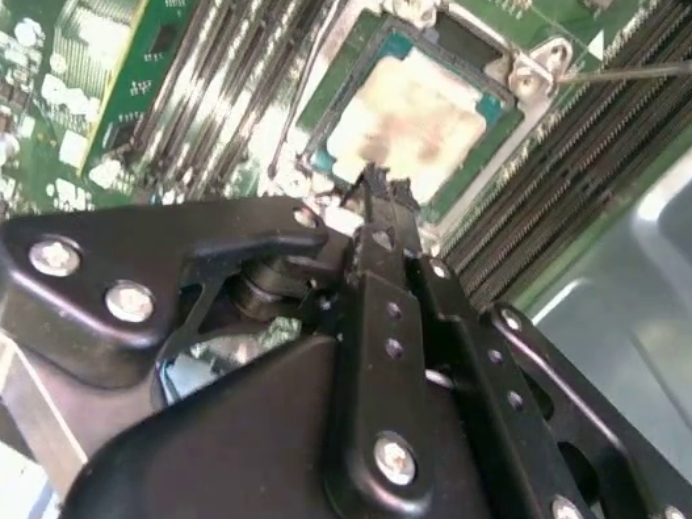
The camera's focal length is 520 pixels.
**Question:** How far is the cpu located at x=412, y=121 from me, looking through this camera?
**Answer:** Approx. 16.9 cm.

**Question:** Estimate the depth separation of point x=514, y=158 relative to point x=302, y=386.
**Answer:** Approx. 10.9 cm.

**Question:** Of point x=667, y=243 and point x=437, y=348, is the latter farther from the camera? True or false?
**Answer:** False.

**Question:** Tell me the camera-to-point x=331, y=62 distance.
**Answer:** Approx. 16.5 cm.

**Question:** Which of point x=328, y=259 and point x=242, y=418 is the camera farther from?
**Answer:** Point x=328, y=259.

